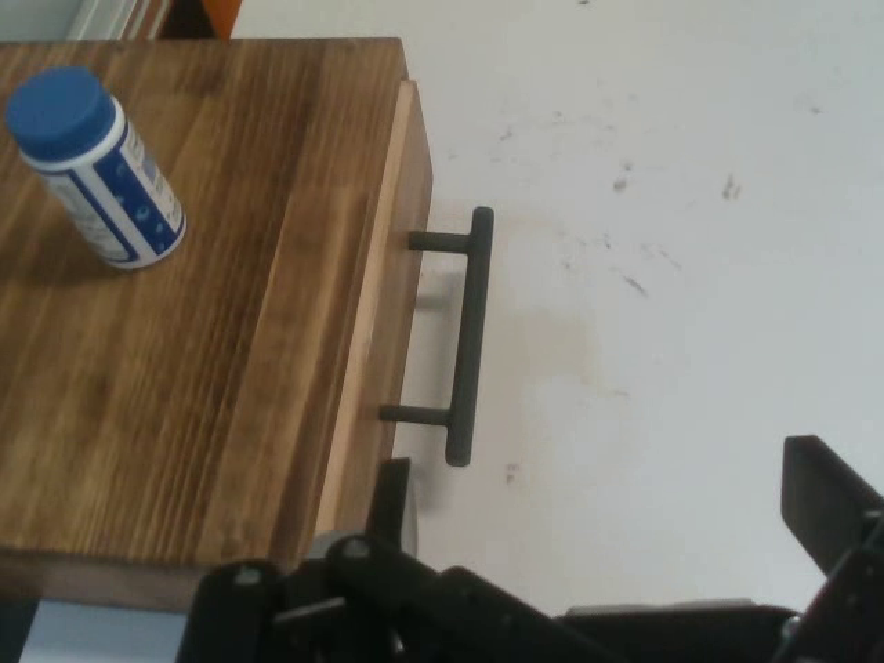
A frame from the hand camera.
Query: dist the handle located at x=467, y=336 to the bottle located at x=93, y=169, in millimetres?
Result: 229 millimetres
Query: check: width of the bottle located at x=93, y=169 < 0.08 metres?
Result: yes
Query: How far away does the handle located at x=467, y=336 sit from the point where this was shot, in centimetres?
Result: 51.7 centimetres
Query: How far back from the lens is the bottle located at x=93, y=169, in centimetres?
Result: 40.9 centimetres
